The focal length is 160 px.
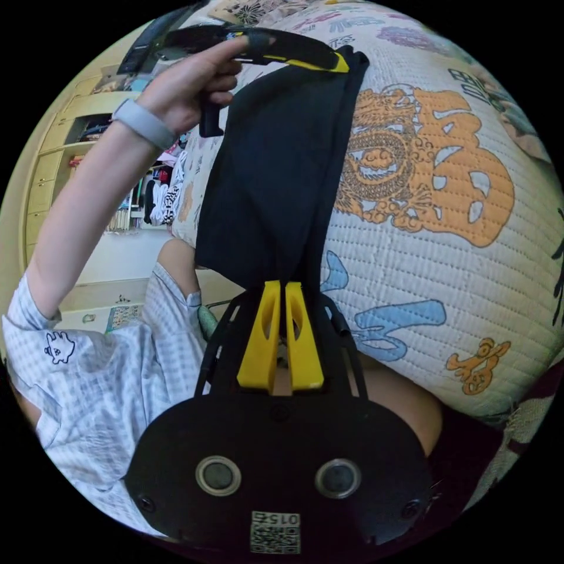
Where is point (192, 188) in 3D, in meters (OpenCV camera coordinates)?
(-0.315, -0.340, 0.468)

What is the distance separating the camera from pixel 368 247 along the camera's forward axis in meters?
0.121

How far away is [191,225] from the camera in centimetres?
45.2

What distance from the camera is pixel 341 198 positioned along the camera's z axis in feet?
0.440

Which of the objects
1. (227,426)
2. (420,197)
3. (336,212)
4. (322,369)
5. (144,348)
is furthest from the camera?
(144,348)

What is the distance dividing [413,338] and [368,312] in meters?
0.044

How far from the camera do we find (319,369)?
0.063m

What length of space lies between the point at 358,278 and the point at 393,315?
0.139 feet

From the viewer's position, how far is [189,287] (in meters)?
0.494

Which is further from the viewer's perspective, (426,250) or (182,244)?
(182,244)

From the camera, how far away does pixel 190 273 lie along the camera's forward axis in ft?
1.746

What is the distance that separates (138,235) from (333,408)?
3.128 metres

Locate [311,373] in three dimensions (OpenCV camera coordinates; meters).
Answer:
(0.012, 0.036, 0.062)

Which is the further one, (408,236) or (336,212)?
(336,212)

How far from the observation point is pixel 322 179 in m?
0.134

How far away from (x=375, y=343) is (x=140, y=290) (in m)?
2.917

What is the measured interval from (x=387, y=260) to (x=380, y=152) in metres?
0.097

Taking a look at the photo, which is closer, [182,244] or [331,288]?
[331,288]

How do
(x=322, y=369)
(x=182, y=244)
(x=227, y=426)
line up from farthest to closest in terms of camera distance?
(x=182, y=244)
(x=322, y=369)
(x=227, y=426)

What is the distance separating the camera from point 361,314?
0.433 ft

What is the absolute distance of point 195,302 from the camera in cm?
46.7

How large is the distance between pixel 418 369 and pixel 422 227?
111mm

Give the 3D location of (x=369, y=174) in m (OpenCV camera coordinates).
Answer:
(0.075, -0.096, 0.112)
